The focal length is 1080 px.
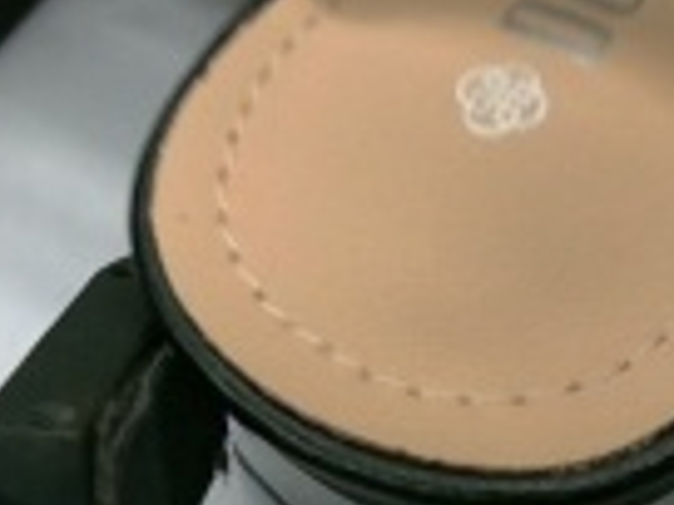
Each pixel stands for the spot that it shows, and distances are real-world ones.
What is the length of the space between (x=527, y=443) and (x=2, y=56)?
4.86 inches

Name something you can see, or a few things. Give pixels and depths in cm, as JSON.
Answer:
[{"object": "sole", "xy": [542, 151], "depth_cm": 7.4}]

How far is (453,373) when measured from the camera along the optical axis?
0.066m

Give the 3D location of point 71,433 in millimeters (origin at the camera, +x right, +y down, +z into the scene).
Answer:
(-15, 11, 65)

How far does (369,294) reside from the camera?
0.230ft

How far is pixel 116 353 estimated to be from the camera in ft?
0.245

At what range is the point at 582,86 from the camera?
3.02 inches

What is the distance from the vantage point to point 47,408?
6.8cm

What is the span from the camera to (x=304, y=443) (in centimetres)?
6.5

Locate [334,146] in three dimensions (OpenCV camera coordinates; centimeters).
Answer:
(0.0, -0.8, 7.7)

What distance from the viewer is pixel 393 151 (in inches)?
3.00

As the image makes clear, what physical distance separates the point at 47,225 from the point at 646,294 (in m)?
0.098

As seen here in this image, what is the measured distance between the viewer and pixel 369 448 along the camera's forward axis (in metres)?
0.064

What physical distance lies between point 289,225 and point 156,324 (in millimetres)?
13

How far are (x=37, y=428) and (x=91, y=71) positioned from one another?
4.00 inches
